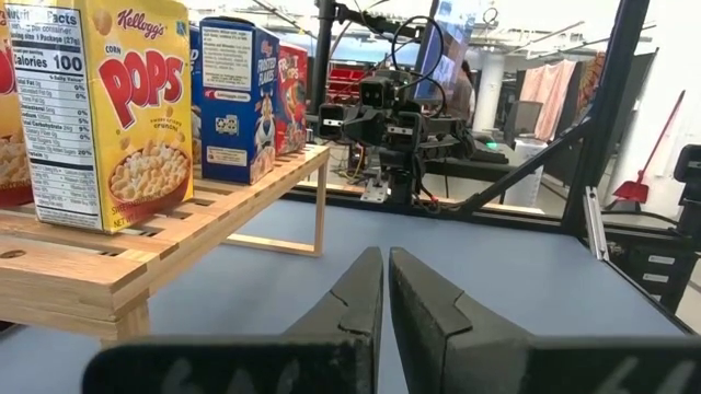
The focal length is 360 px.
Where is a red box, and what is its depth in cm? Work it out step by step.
Pixel: (290, 124)
Endpoints: (290, 151), (292, 45)
Apparent span = sqrt((292 - 290)^2 + (151 - 45)^2) = 106 px
Physical span ≈ 11.2 cm
Depth = focal length * physical span / apparent span = 360 * 11.2 / 106 = 38.0 cm
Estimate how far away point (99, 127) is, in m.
0.16
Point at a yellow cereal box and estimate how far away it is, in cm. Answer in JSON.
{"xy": [101, 49], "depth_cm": 15.4}
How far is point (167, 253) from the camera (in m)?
0.17
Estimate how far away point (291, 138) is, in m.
0.40
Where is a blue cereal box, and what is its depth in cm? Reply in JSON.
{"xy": [239, 48], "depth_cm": 25.3}
